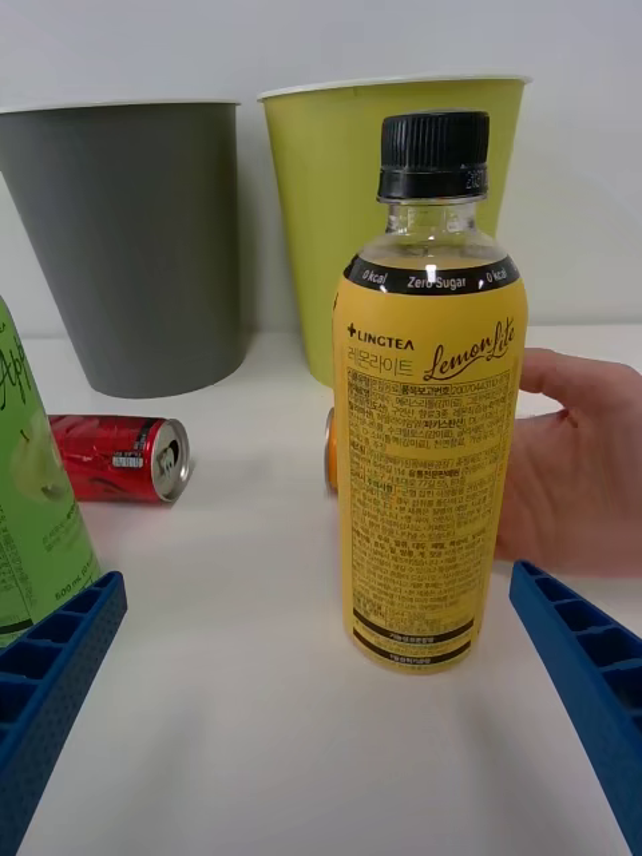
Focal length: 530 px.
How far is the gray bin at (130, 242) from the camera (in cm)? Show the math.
Real span ~ 22.9 cm
Opposite edges: (116, 106), (130, 397)
Apparent span = sqrt((130 - 116)**2 + (397 - 106)**2) = 291 px
Depth = focal length * real span / apparent span = 530 * 22.9 / 291 = 41.7 cm
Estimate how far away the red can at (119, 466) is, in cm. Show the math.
Real span ~ 5.4 cm
Opposite edges: (118, 502), (121, 416)
Apparent span = sqrt((121 - 118)**2 + (502 - 416)**2) = 86 px
Depth = focal length * real span / apparent span = 530 * 5.4 / 86 = 33.3 cm
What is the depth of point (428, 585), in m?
0.18
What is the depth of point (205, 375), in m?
0.49
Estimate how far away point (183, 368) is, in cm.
47.0
